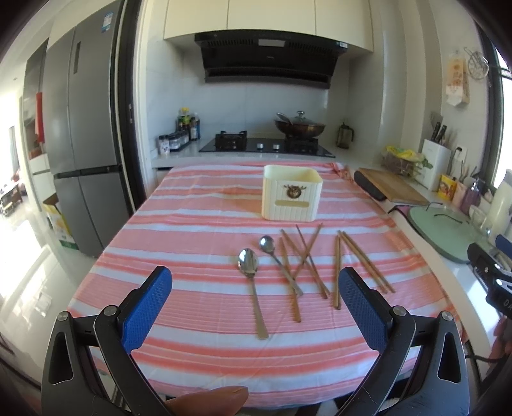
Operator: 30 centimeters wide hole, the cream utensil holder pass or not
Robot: Yep.
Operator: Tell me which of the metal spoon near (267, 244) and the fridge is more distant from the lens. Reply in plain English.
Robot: Measured from the camera, the farther of the metal spoon near (267, 244) and the fridge is the fridge.
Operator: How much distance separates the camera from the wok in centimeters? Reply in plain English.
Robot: The camera is separated from the wok by 101.4 centimeters.
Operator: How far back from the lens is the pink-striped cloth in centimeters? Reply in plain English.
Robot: Relative to the camera, the pink-striped cloth sits at a depth of 52.4 centimeters.
